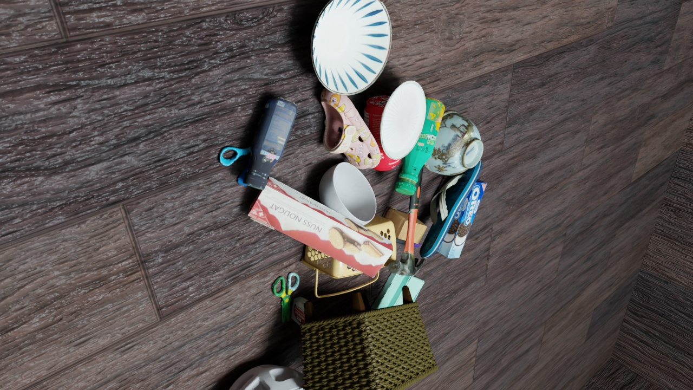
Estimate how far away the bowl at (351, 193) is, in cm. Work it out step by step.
Edges: (321, 178), (376, 210)
True span across the line of sight ≈ 12.8 cm
Span in pixels = sqrt((376 - 321)^2 + (210 - 178)^2) = 64 px
Focal length ≈ 500 px
Depth = focal length * true span / span in pixels = 500 * 12.8 / 64 = 100.0 cm
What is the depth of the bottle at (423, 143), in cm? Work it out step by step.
Edges: (438, 100), (403, 194)
True span across the line of sight ≈ 21.7 cm
Span in pixels = sqrt((438 - 403)^2 + (194 - 100)^2) = 100 px
Depth = focal length * true span / span in pixels = 500 * 21.7 / 100 = 108.5 cm
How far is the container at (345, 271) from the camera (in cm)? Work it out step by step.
Edges: (304, 264), (394, 225)
True span across the line of sight ≈ 21.2 cm
Span in pixels = sqrt((394 - 304)^2 + (264 - 225)^2) = 98 px
Depth = focal length * true span / span in pixels = 500 * 21.2 / 98 = 108.2 cm
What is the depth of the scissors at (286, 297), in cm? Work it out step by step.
Edges: (295, 272), (282, 322)
True span across the line of sight ≈ 11.2 cm
Span in pixels = sqrt((295 - 282)^2 + (322 - 272)^2) = 52 px
Depth = focal length * true span / span in pixels = 500 * 11.2 / 52 = 107.7 cm
